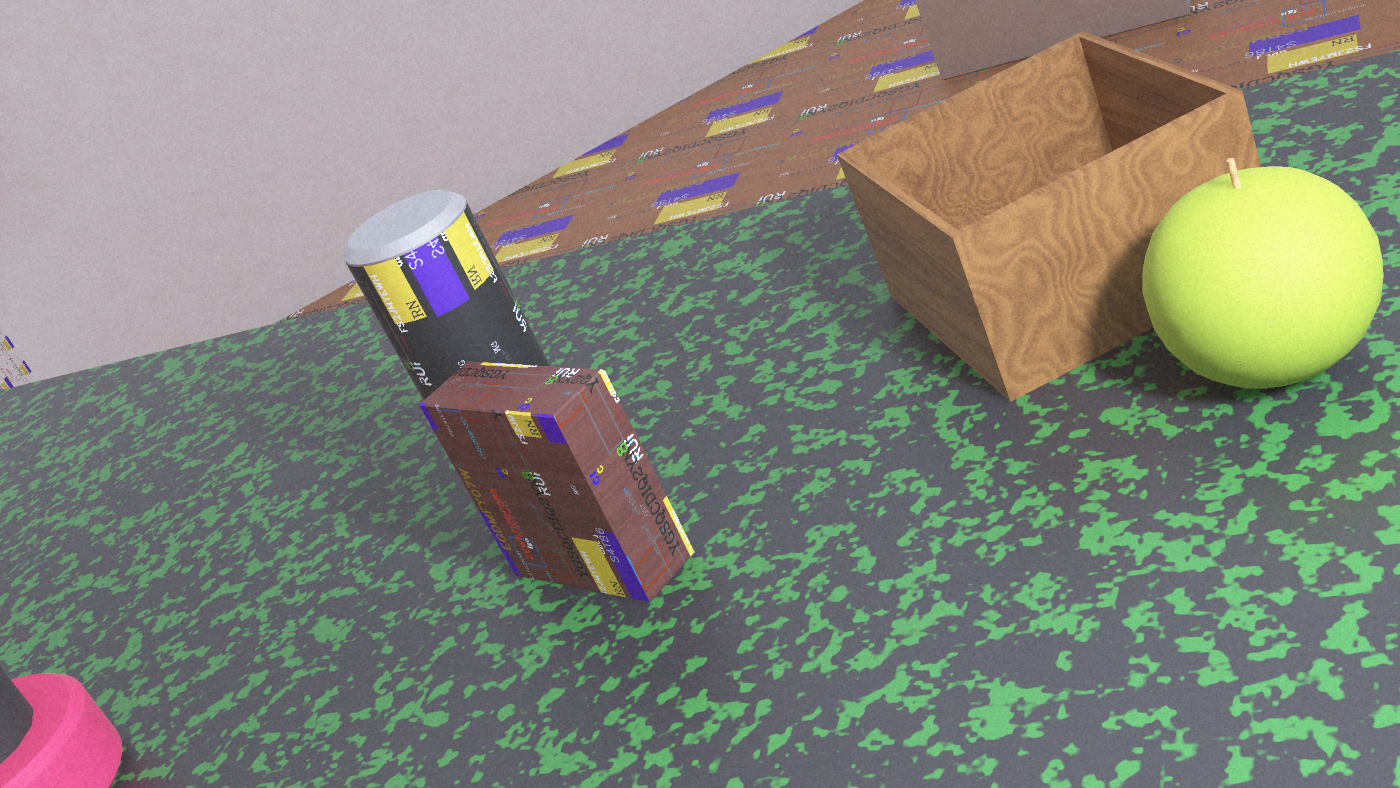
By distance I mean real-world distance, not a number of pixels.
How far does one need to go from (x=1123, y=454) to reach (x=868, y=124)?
2.431m

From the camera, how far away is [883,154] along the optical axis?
0.679 metres

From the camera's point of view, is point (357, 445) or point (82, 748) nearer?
point (82, 748)

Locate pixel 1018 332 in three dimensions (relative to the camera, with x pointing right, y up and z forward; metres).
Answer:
(0.118, 0.023, 0.593)

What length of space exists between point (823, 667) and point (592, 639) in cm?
10.1

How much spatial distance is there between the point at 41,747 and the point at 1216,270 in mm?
453

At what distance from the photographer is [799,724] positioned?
49.9 cm

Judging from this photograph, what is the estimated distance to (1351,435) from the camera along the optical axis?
512 millimetres

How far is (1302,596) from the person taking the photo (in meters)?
0.461

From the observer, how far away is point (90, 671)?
0.709 metres

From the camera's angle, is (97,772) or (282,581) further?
(282,581)

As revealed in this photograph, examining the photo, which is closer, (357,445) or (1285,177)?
(1285,177)

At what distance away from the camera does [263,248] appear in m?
3.211

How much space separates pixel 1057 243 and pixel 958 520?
11.0 cm

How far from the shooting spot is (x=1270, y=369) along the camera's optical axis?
52.1 centimetres

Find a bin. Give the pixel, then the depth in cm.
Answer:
[1060,238], 58.3 cm

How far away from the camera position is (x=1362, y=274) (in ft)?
1.676

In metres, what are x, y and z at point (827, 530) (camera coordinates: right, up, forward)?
(0.046, -0.049, 0.580)
